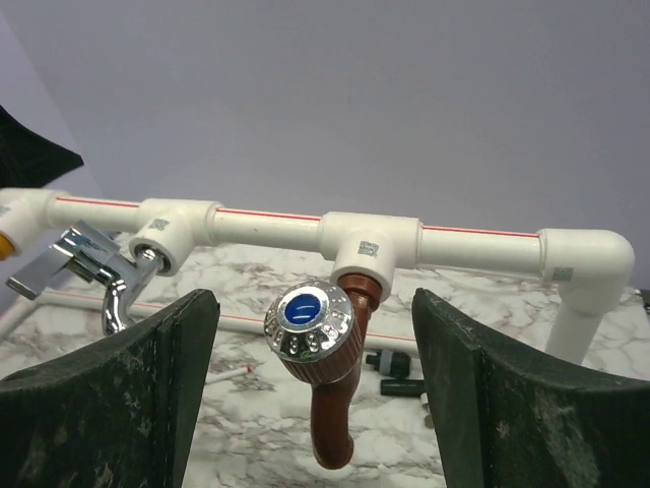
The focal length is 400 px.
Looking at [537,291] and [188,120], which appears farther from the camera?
[188,120]

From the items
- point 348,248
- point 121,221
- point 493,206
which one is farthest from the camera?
point 493,206

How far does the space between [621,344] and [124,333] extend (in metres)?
0.736

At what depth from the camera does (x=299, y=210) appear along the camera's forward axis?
82.7 centimetres

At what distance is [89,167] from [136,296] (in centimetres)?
84.2

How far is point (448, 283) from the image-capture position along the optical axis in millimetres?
750

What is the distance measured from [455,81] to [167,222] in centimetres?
48.0

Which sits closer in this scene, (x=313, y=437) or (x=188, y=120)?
(x=313, y=437)

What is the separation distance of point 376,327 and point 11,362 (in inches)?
25.34

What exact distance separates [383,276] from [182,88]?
25.62 inches

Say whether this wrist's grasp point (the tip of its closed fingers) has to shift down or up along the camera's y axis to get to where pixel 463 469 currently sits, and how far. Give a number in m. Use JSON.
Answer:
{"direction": "down", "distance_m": 0.032}

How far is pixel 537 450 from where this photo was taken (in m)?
0.062

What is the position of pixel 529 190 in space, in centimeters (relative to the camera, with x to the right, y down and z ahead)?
(33.1, -9.2, 65.1)

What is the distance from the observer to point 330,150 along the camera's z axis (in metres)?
0.713

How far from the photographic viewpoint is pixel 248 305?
0.750 m

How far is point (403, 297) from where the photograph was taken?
73.2 cm

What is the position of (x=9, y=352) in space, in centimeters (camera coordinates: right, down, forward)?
(-57.7, 19.1, 71.2)

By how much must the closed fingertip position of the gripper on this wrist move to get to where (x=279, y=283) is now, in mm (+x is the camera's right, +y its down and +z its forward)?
(-90, 52, 641)

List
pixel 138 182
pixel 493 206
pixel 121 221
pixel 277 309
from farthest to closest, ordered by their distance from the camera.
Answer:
pixel 138 182 > pixel 493 206 > pixel 121 221 > pixel 277 309

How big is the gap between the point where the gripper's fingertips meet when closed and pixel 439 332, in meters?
0.053

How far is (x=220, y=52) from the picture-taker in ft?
2.138

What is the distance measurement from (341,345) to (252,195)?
28.29 inches

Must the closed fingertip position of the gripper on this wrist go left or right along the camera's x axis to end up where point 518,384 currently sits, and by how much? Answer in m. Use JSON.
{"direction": "right", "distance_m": 0.037}

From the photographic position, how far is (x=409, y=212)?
29.48 inches

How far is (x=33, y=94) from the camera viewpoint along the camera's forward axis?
795 mm

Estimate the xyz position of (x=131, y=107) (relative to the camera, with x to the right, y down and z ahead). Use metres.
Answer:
(-0.391, -0.277, 0.784)

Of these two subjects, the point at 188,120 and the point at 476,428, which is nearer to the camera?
the point at 476,428
